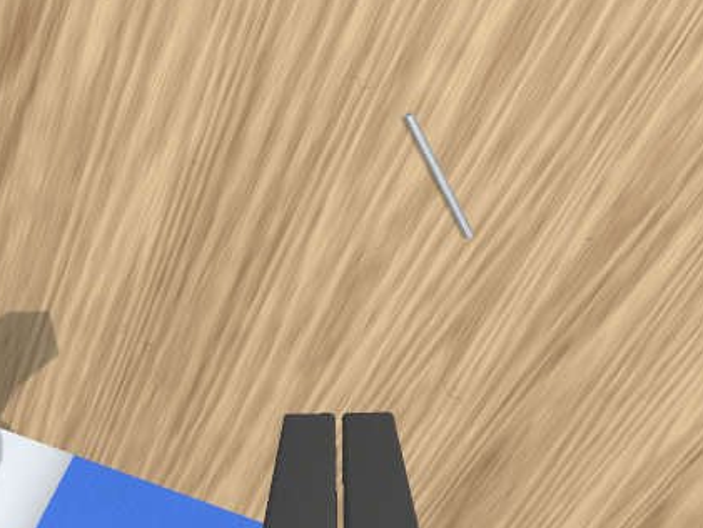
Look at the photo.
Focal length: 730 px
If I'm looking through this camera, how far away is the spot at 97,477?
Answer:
Around 29.2 in
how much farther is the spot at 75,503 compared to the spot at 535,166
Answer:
Around 16.5 in
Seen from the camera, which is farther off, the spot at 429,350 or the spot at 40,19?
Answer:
The spot at 429,350
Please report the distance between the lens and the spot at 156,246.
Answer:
Around 11.8 in
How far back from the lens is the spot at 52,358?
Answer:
Around 12.7 in
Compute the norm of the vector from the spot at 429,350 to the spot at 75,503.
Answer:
Around 20.8 in
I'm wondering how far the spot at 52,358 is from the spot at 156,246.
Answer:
Around 3.0 in
